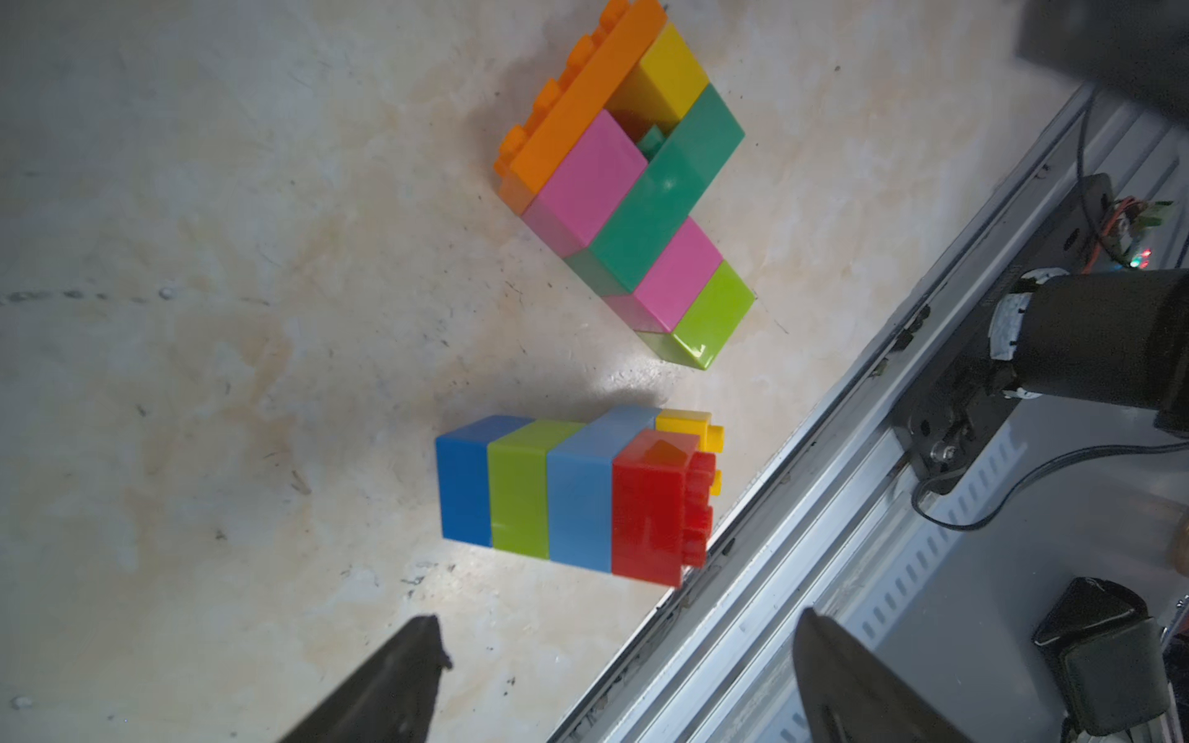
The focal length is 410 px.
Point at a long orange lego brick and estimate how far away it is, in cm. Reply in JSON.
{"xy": [604, 55], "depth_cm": 11.2}
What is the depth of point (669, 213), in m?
0.13
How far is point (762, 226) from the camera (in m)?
0.18
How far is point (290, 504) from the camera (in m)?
0.13
